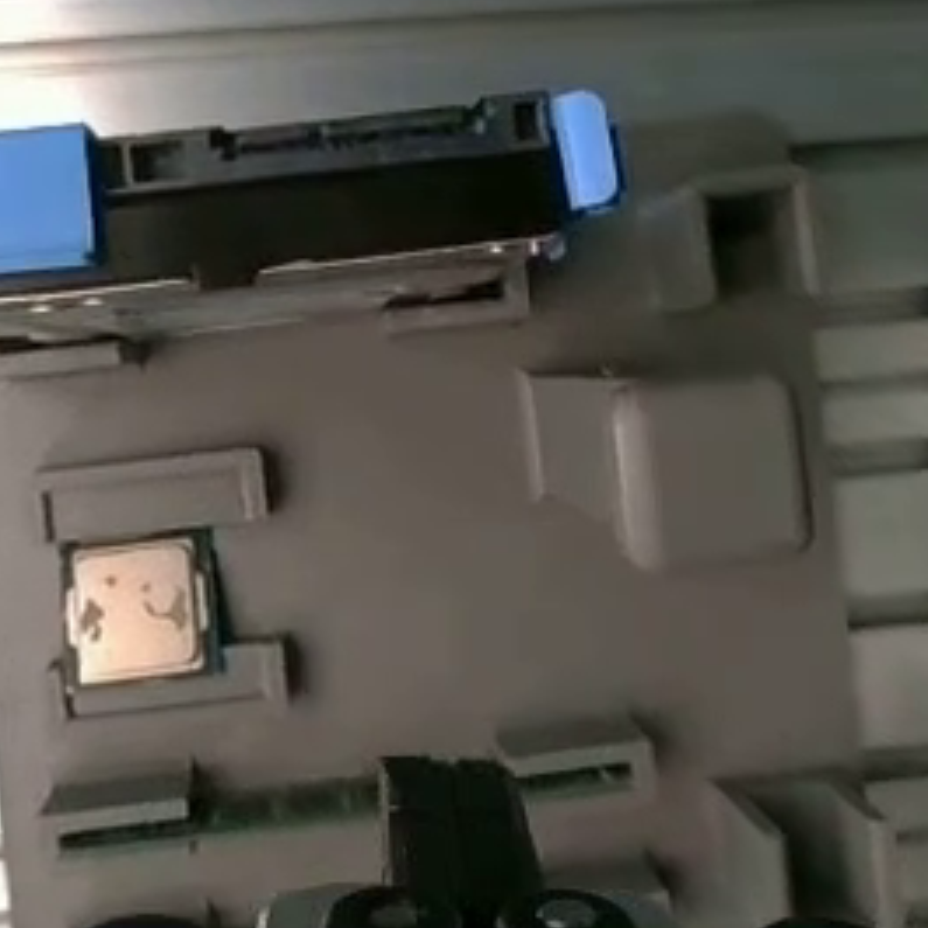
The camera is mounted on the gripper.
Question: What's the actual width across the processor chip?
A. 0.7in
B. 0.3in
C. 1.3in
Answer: C. 1.3in

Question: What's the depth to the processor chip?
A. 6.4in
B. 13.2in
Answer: B. 13.2in

